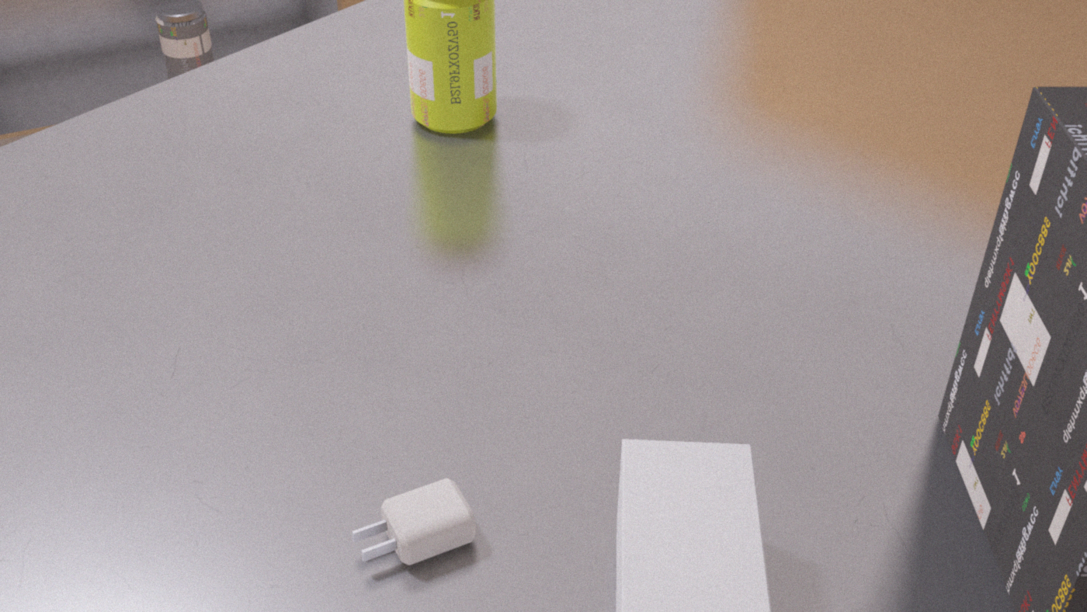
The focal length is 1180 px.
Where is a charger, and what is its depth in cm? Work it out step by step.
Pixel: (421, 523)
Edge pixels: (400, 494), (425, 558)
Apparent size = sqrt((425 - 400)**2 + (558 - 494)**2) = 69 px
Actual size ~ 3.3 cm
Depth = focal length * actual size / apparent size = 1180 * 3.3 / 69 = 56.4 cm
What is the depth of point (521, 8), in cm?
104.7
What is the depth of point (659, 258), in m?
0.748
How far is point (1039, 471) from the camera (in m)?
0.508
